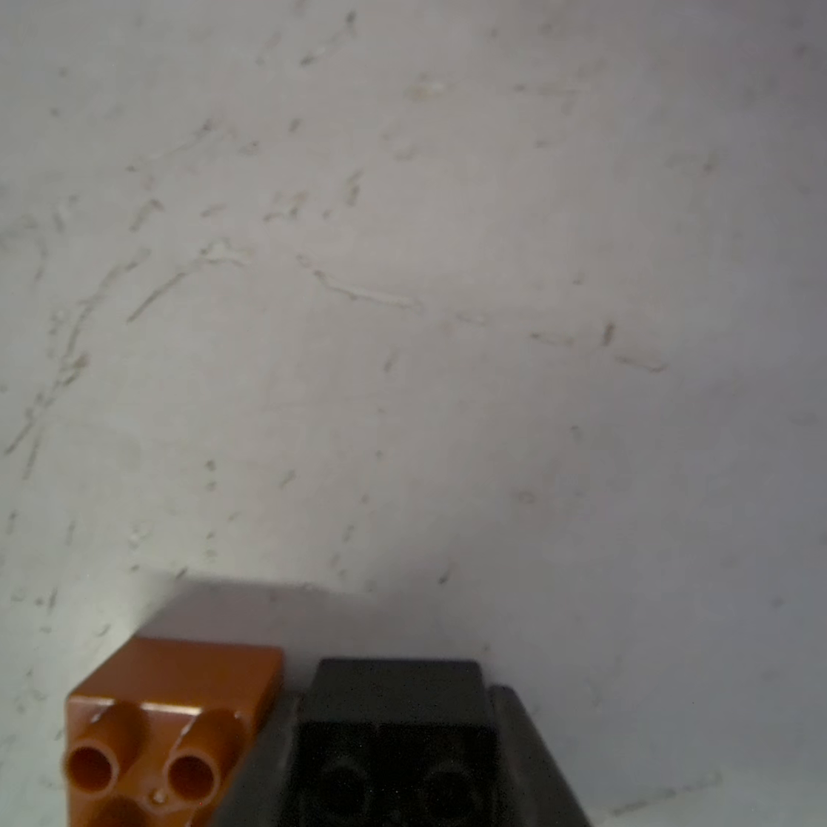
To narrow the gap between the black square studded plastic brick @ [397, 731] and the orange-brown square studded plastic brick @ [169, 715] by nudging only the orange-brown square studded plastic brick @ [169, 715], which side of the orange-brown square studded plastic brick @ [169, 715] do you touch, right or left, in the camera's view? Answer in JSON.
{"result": "left"}
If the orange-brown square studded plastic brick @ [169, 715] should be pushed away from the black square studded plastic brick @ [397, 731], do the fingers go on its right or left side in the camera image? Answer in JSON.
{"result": "right"}
